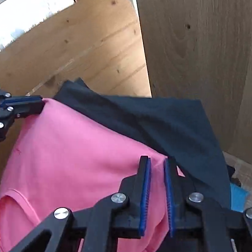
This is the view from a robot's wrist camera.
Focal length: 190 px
Estimate the camera's range to point 216,7.
Options: 33 cm | 8 cm | 16 cm | 4 cm
16 cm
What distance separates point 10,85 from the camera?
Options: 46 cm | 26 cm
26 cm
How far into the scene is point 71,37, counting from the camera?
Options: 29 cm | 61 cm
29 cm
Compute the depth of point 128,58 in camera coordinates.
Options: 64 cm | 36 cm
36 cm
